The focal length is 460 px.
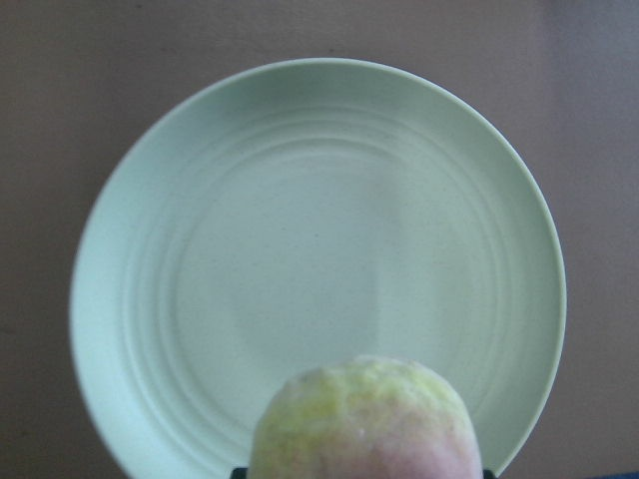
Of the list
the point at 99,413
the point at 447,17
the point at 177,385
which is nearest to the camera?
the point at 99,413

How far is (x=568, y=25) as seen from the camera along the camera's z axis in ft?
0.84

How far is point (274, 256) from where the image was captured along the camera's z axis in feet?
0.76

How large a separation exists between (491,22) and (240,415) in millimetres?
246

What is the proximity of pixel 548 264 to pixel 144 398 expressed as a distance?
0.20 m

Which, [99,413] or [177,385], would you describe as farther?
[177,385]

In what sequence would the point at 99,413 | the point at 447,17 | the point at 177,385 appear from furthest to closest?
the point at 447,17 > the point at 177,385 > the point at 99,413

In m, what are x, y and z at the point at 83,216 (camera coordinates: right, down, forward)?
(-0.117, -0.011, 0.228)

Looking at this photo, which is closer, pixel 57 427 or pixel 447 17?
pixel 57 427

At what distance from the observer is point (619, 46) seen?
0.856 feet

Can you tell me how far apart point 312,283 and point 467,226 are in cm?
8.5

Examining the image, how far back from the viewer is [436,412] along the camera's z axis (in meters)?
0.18

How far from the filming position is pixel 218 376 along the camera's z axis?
8.90 inches

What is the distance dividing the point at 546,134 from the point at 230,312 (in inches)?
7.71

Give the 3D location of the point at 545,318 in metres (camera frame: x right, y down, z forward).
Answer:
(0.111, 0.040, 0.228)

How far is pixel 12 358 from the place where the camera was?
8.77 inches

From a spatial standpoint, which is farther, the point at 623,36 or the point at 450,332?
the point at 623,36

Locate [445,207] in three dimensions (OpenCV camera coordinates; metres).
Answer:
(0.064, -0.016, 0.238)

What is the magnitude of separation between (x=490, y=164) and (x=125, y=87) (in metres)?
0.19

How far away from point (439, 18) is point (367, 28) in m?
0.04

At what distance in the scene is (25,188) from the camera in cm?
22.5

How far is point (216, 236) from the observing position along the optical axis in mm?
228

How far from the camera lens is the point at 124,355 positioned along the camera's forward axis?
0.697 ft
